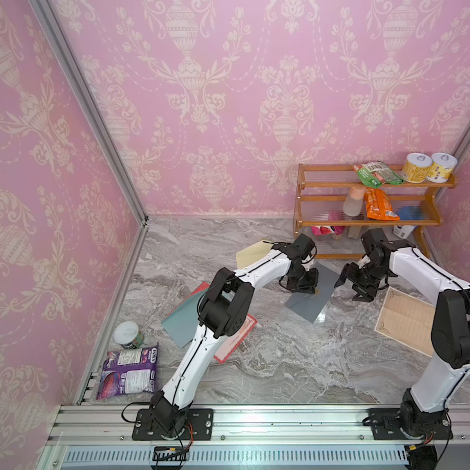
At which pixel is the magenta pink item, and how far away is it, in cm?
(316, 230), 110.4 cm
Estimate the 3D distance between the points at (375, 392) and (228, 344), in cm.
43.7
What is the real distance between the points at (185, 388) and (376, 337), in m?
0.584
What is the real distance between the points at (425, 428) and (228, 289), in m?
0.573
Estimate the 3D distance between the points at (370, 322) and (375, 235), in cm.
31.6
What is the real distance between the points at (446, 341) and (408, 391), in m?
0.249
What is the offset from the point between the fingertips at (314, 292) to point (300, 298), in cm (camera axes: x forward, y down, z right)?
-1.1, 1.8, -5.0
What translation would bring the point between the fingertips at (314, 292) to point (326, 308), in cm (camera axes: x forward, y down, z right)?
-2.9, 4.6, 3.4
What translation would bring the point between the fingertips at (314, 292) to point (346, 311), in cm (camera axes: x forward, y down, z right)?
-3.7, 5.7, 10.1
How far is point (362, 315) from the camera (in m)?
0.951
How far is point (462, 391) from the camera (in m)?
0.806
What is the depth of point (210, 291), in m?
0.640
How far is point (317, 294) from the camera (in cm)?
100.1
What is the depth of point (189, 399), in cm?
66.5
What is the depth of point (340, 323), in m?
0.933
